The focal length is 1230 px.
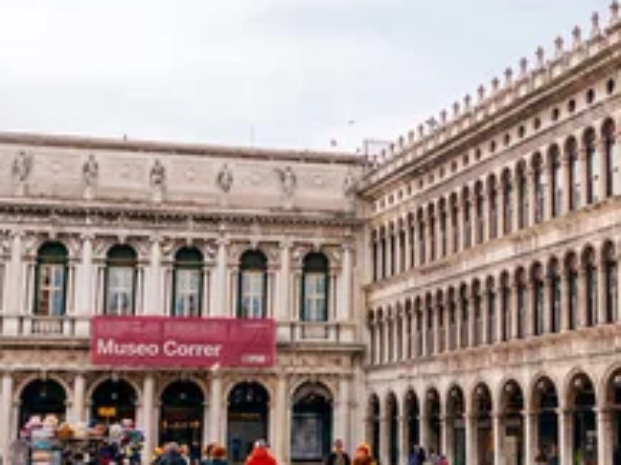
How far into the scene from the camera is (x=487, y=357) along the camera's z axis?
154 ft

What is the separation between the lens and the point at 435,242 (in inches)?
2115

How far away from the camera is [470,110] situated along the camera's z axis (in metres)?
50.2

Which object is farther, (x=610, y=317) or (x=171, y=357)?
(x=171, y=357)

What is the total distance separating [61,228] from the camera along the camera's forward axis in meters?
61.6

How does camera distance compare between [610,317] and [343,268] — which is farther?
[343,268]

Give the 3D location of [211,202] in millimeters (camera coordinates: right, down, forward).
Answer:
(-4878, -1501, 63650)

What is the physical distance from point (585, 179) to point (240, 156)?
27.5 meters

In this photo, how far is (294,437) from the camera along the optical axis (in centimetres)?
6244

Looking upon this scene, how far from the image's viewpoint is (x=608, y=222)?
38.5m

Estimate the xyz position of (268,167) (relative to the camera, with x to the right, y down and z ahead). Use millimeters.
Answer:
(-2059, -3335, 64980)

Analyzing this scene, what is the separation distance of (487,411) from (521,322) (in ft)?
16.4

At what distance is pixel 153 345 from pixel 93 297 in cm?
588

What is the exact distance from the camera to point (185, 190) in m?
63.8

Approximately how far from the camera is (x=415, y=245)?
56071mm

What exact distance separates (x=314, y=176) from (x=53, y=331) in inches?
596

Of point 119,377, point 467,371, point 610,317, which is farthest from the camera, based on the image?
point 119,377

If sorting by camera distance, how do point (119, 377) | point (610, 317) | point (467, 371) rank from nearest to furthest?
point (610, 317)
point (467, 371)
point (119, 377)

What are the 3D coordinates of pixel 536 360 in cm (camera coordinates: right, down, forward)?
(794, 452, 4282)

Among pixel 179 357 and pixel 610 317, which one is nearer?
pixel 610 317

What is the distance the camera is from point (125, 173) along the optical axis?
63526 mm

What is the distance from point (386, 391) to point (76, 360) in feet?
48.2

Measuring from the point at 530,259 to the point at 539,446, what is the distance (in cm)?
690
